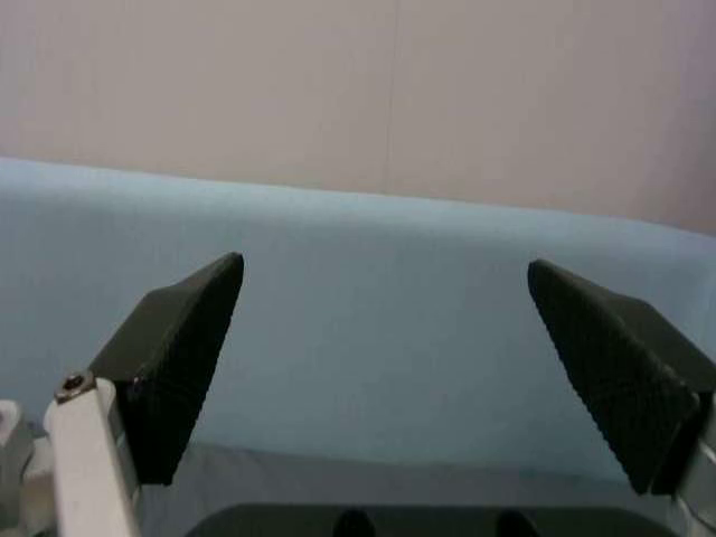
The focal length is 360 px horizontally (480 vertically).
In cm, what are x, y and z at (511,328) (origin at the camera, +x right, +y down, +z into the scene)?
(14.1, 3.9, 32.3)

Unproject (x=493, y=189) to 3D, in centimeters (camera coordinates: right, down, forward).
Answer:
(16.6, -7.2, 42.9)

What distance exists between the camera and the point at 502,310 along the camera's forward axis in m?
0.32

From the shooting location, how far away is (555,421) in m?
0.35

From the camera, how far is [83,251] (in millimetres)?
323

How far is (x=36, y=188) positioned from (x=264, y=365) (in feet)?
0.78

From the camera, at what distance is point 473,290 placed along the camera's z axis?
31.9cm

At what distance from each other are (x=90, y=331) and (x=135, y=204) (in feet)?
0.34

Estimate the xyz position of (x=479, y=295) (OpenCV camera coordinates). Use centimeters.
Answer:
(11.0, 1.7, 31.9)

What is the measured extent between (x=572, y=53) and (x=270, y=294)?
15.52 inches

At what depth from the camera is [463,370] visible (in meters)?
0.33

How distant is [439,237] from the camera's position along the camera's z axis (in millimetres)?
315

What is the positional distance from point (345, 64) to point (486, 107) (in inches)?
6.45

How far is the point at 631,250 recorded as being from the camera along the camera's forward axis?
1.026 ft

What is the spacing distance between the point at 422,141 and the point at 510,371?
8.33 inches

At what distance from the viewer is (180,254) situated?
0.32m

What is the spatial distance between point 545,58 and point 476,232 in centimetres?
20.4

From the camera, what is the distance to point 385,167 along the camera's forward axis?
1.393 ft
